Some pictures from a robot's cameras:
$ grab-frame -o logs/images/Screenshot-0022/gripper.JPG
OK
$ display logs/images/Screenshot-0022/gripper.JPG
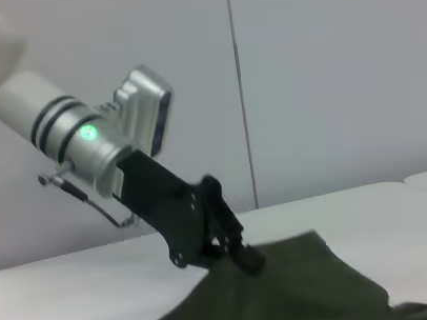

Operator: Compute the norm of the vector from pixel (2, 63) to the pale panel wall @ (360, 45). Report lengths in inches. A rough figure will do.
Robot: Around 22 inches.
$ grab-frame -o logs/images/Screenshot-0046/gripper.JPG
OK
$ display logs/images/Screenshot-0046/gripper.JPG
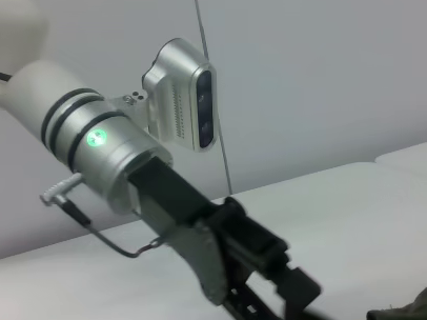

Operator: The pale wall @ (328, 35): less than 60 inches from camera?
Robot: Yes.
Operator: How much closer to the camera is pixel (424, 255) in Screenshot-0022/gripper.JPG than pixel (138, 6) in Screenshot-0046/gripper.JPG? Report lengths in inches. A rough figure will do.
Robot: 9 inches.
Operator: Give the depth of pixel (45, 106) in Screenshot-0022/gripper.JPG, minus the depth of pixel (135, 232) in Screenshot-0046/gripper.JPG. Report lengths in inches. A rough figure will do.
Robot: -10 inches.
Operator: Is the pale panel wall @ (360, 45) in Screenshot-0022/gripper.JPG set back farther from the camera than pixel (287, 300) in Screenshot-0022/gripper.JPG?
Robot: Yes.
